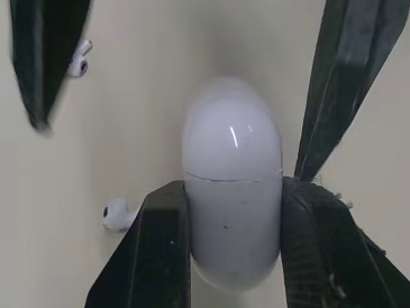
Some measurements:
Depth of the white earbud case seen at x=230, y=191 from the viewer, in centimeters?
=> 7.9 cm
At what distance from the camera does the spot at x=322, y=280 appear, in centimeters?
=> 6.6 cm
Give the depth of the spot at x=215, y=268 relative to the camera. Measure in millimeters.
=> 87 mm
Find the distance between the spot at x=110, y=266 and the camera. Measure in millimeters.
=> 69 mm
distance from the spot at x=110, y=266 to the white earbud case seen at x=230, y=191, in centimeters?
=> 2.4 cm
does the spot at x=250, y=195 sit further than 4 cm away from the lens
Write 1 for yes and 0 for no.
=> 1
